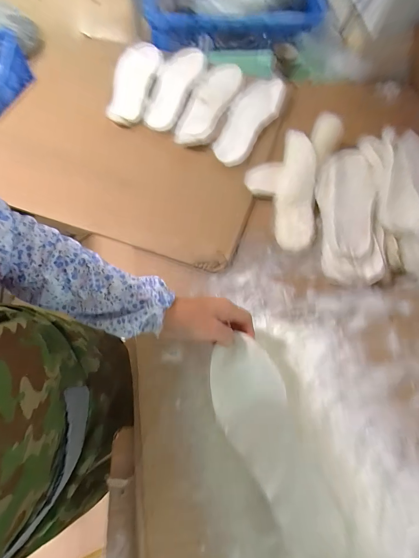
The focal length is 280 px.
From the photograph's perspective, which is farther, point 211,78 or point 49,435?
point 211,78

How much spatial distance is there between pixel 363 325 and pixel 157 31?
85.1 centimetres

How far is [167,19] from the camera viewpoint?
0.731 meters

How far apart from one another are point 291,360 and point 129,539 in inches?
12.00

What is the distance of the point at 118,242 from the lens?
0.526 m

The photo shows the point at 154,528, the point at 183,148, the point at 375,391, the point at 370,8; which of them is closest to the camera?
the point at 154,528

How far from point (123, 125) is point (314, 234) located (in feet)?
1.528

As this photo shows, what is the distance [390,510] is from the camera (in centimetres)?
34.3

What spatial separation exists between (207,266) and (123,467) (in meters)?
0.324

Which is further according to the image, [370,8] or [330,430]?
[370,8]

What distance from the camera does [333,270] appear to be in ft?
1.574

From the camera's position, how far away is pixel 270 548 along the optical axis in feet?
1.070

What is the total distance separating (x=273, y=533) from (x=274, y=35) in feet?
3.480

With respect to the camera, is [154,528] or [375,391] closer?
[154,528]

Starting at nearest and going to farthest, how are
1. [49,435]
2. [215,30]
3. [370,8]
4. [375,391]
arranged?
[49,435]
[375,391]
[370,8]
[215,30]

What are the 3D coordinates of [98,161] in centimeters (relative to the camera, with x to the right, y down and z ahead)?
(-22.6, -24.1, 58.0)

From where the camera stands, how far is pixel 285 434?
14.03 inches

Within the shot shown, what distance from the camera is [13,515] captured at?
224 millimetres

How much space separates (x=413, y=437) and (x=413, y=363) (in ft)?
0.306

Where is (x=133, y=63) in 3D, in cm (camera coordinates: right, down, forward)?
(-19.7, -56.1, 73.7)

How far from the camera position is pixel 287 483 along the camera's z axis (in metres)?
0.340

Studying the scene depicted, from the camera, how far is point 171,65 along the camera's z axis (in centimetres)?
70.9

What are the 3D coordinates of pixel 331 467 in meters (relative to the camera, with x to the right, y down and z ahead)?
(0.153, 0.237, 0.357)
